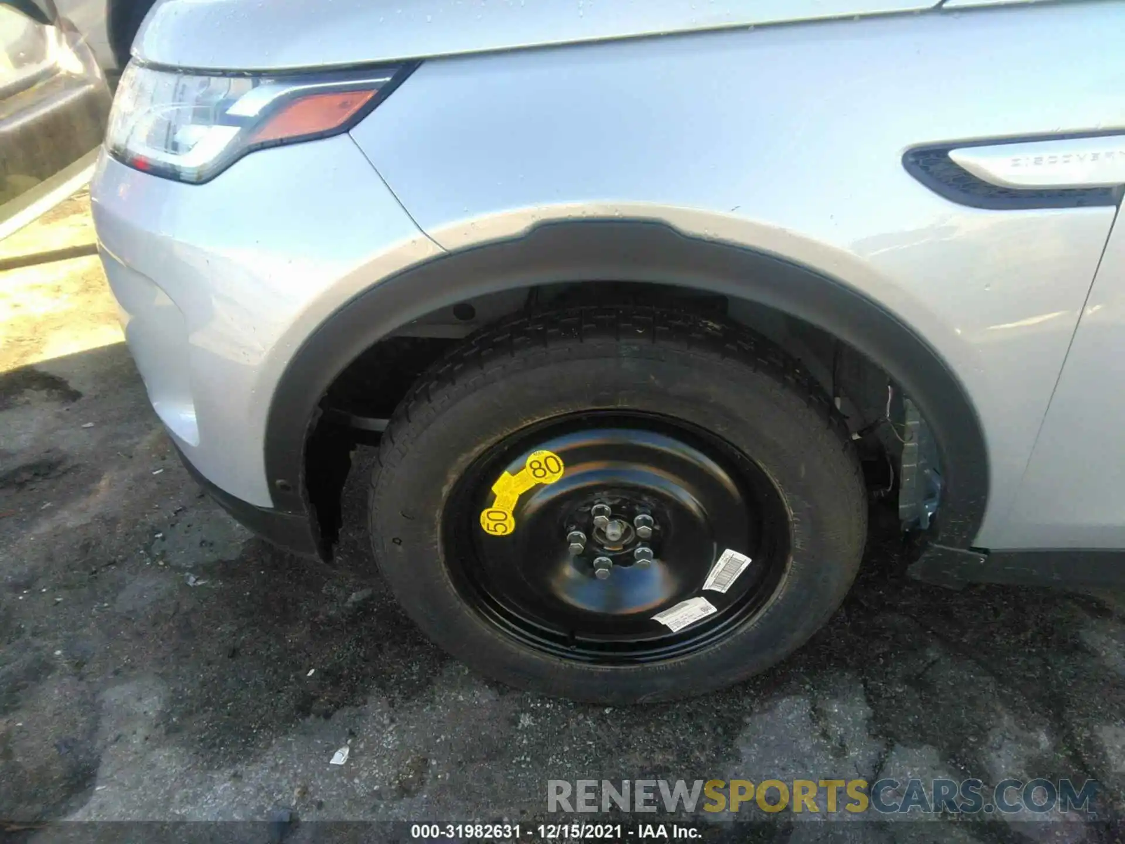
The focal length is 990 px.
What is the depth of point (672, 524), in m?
1.645
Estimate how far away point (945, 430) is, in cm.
144.1
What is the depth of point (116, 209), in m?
1.568
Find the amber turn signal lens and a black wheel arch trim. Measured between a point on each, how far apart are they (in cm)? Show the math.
Amber turn signal lens: pixel (313, 115), depth ≈ 138.5 cm
Black wheel arch trim: pixel (630, 265), depth ≈ 136.5 cm
Offset in the image plane ≈ 49.1 cm
Depth offset = 138.5 - 136.5 = 2.0 cm
Distance = sqrt(offset in the image plane^2 + depth offset^2) = sqrt(49.1^2 + 2.0^2) = 49.1 cm
